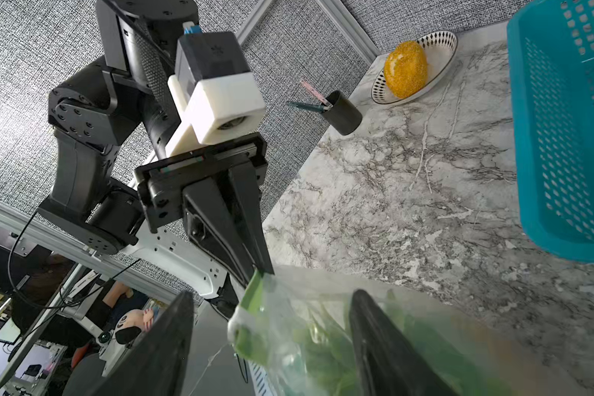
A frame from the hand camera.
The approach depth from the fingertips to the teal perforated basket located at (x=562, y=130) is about 22.5 cm.
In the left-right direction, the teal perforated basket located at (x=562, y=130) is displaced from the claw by 34.2 cm to the right.
